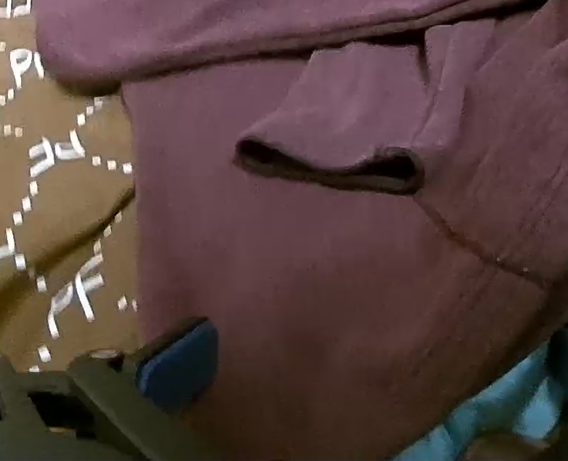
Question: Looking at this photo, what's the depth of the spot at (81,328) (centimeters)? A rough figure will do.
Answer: About 21 cm.

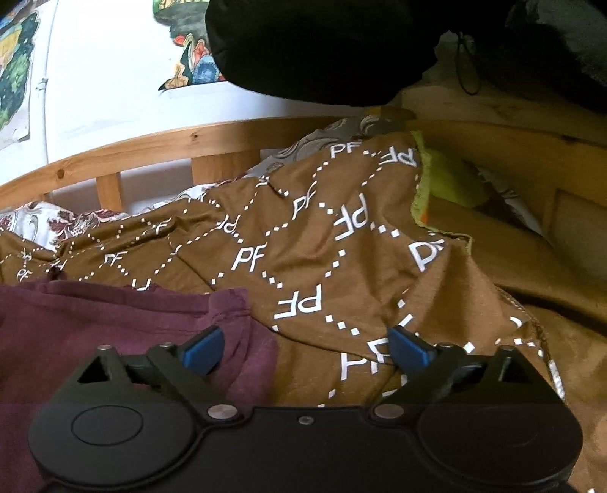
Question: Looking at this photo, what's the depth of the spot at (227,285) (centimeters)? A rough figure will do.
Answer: About 22 cm.

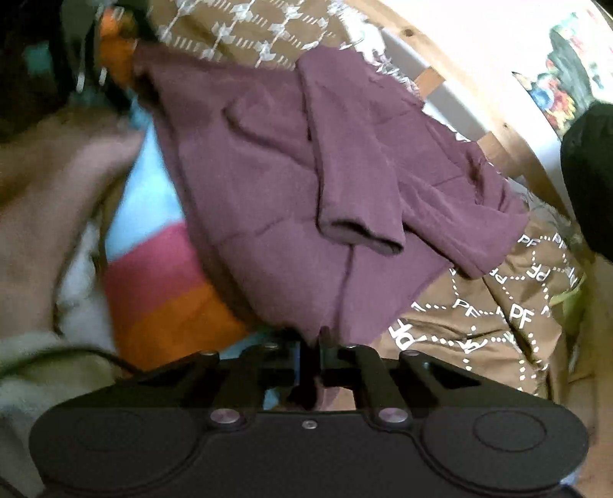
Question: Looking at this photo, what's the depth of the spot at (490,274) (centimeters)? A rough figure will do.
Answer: About 32 cm.

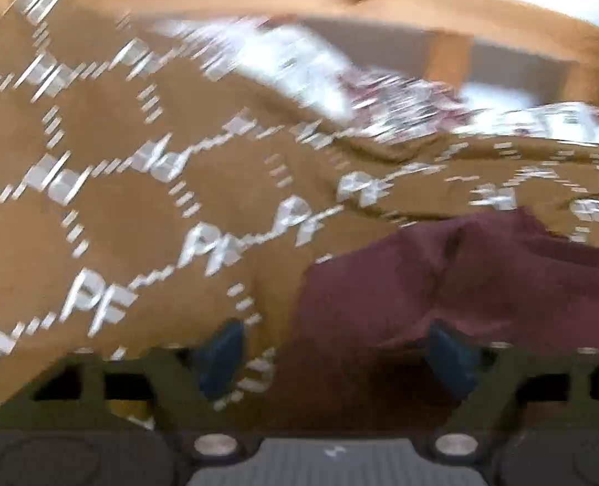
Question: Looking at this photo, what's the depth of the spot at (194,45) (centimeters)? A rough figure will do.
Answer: About 30 cm.

